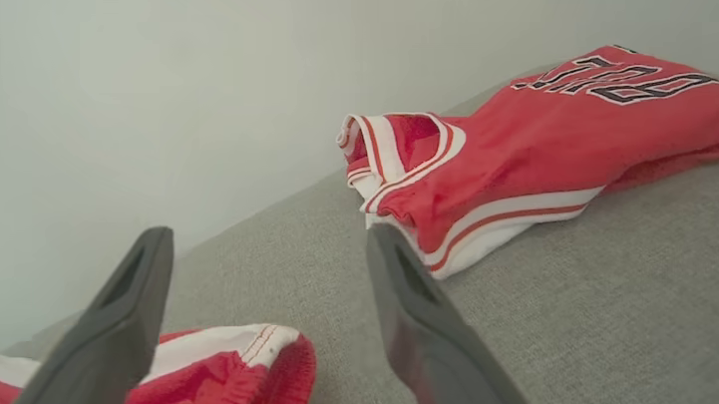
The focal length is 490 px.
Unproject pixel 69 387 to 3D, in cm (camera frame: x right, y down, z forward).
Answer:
(-4.2, 2.7, 6.4)

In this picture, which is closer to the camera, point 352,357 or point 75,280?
point 352,357

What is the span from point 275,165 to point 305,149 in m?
0.043

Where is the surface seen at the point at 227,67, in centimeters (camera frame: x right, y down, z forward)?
(-15.5, -15.9, 57.2)

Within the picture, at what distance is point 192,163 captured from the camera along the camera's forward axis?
59.6 centimetres

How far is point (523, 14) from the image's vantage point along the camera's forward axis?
0.646 metres

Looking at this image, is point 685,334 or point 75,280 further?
point 75,280

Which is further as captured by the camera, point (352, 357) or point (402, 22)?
point (402, 22)

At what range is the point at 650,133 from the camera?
0.888 feet

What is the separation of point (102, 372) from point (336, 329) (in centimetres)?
20.0

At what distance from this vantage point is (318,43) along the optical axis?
593mm

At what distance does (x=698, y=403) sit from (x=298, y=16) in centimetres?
52.1

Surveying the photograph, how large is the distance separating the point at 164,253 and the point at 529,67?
2.129 ft

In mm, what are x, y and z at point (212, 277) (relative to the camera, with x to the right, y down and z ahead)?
(-111, 57, 361)

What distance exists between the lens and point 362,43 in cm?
60.6

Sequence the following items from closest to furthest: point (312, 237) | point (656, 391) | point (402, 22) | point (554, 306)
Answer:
point (656, 391) < point (554, 306) < point (312, 237) < point (402, 22)

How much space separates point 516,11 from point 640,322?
20.34 inches

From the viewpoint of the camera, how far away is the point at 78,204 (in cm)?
57.1

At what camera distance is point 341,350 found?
25.0 centimetres

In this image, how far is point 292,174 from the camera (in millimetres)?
635

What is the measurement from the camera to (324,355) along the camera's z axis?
25.0 cm

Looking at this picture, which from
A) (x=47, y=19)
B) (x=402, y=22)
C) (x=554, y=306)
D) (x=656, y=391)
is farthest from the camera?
(x=402, y=22)

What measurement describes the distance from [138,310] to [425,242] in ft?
0.560
